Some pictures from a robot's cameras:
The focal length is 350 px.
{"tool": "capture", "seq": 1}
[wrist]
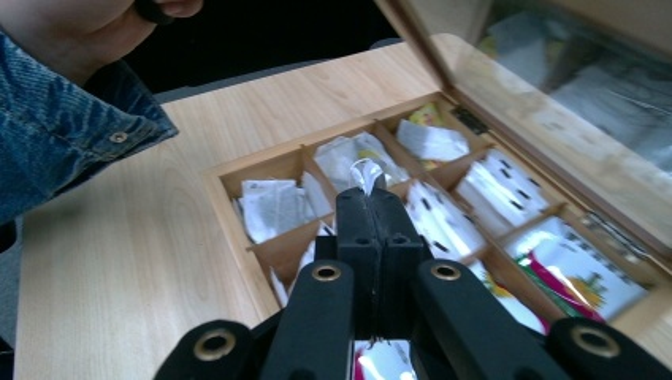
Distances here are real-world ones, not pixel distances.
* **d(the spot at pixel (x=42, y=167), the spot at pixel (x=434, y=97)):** 30.7 cm.
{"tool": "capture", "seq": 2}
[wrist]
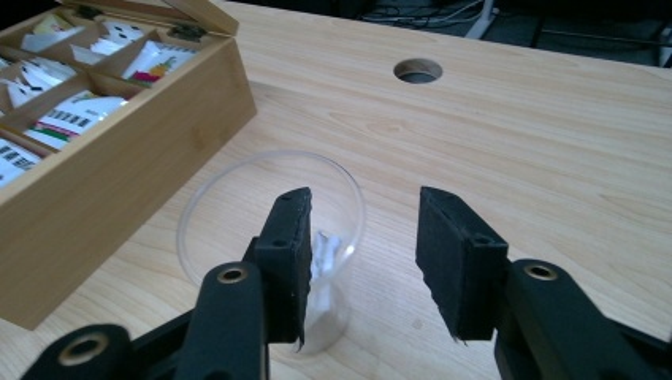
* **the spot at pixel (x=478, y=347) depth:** 17.9 cm.
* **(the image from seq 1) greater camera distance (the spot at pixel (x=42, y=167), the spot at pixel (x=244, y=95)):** The spot at pixel (x=244, y=95).
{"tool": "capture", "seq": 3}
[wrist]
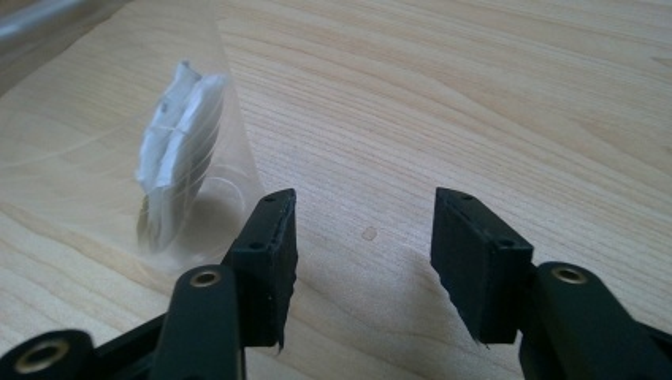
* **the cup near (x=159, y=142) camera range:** 7.6 cm.
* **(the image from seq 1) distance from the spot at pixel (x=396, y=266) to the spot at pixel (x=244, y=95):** 40.3 cm.
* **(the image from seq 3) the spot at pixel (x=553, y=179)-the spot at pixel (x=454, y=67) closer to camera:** The spot at pixel (x=553, y=179).
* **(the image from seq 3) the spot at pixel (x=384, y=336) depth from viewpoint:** 10.5 cm.
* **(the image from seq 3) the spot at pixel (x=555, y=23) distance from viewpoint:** 17.9 cm.
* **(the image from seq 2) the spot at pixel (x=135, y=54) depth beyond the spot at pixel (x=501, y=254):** 21.6 cm.
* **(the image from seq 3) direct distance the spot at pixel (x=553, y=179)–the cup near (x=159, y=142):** 13.4 cm.
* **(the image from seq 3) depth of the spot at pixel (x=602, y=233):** 11.8 cm.
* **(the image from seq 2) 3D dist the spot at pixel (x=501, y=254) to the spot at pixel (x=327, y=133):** 24.4 cm.
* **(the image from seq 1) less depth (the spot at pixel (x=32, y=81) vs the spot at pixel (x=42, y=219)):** The spot at pixel (x=32, y=81).
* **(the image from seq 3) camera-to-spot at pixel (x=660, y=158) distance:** 13.2 cm.
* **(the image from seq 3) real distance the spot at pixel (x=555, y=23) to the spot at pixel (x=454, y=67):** 6.6 cm.
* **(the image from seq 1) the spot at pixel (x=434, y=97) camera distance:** 31.8 cm.
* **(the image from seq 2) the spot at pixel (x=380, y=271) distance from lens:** 21.2 cm.
